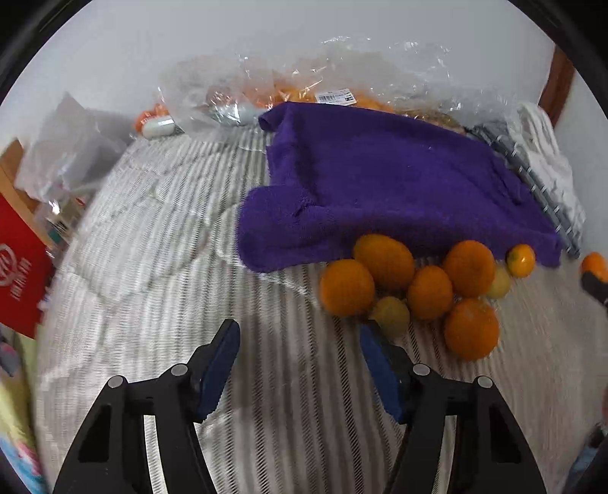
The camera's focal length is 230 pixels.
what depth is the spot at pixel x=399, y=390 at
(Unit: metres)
0.065 metres from the camera.
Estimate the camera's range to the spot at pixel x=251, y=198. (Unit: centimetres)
Looks like 12.8 centimetres.
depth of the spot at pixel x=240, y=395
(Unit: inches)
Maybe 4.2 inches.
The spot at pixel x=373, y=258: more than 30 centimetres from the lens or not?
no
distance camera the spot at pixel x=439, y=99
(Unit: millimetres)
270 millimetres, roughly.
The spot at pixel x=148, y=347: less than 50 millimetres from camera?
no
